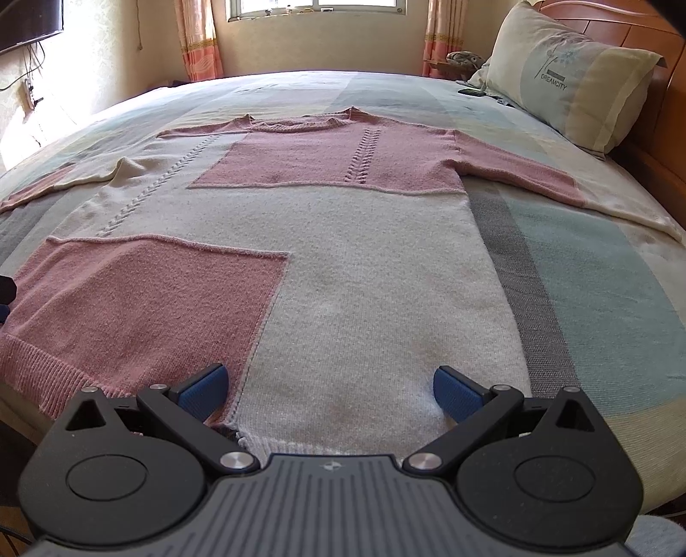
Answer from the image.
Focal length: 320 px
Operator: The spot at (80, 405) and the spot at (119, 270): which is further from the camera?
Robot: The spot at (119, 270).
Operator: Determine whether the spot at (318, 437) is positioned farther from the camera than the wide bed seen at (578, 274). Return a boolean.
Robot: False
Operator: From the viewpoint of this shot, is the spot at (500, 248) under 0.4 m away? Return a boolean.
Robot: True
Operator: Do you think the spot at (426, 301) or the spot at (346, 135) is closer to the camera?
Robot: The spot at (426, 301).
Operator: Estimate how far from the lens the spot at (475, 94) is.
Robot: 0.902 m.
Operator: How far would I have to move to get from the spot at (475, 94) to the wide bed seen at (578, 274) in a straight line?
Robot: 1.033 m.
